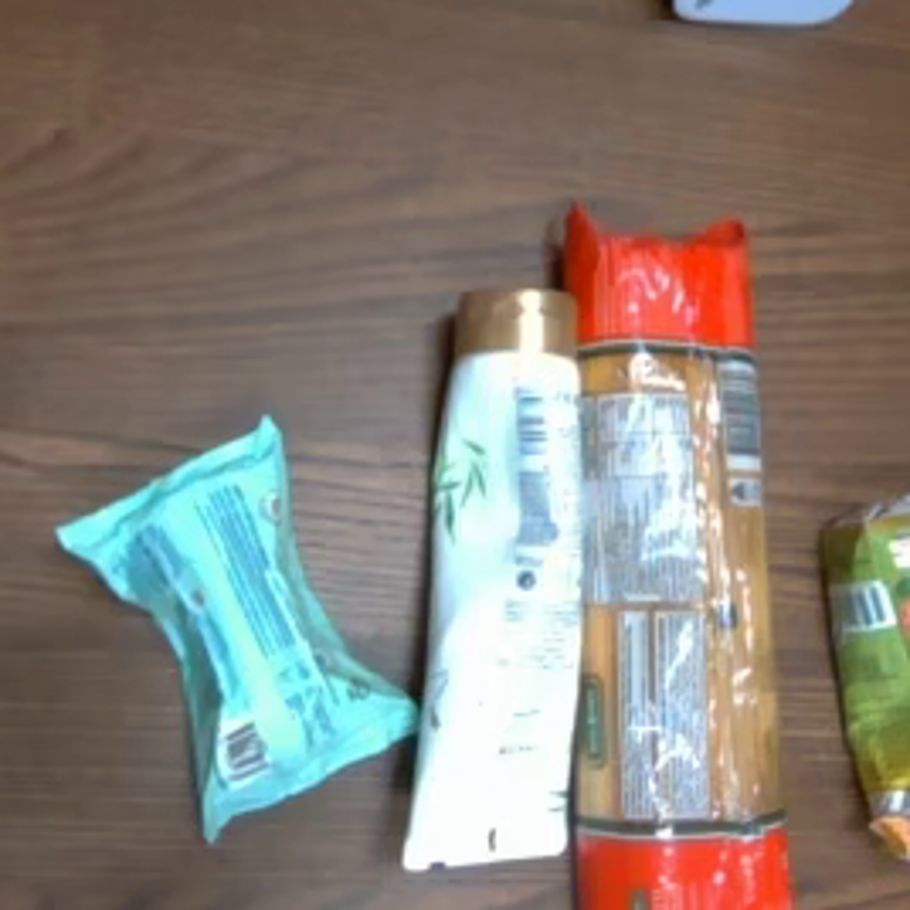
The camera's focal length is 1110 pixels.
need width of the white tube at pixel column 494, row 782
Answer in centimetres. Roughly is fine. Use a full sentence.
Width-wise, the white tube at pixel column 494, row 782 comes in at 5 centimetres.
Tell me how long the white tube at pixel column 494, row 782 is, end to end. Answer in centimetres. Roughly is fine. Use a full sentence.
From one end to the other, the white tube at pixel column 494, row 782 is roughly 21 centimetres.
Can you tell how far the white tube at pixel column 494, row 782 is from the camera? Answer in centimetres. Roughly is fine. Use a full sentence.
From the lens, the white tube at pixel column 494, row 782 is about 39 centimetres away.
